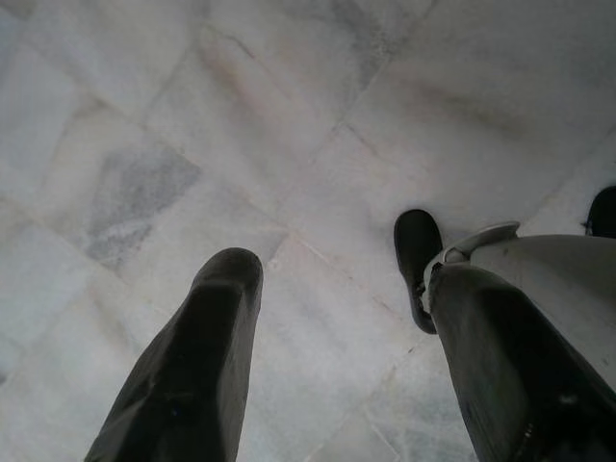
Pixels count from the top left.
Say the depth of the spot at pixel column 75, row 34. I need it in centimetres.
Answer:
69.5 centimetres.
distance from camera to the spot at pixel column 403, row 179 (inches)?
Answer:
24.8 inches.
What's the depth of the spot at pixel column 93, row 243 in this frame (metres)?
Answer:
0.723 metres.
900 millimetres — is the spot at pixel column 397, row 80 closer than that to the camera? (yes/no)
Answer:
Yes.
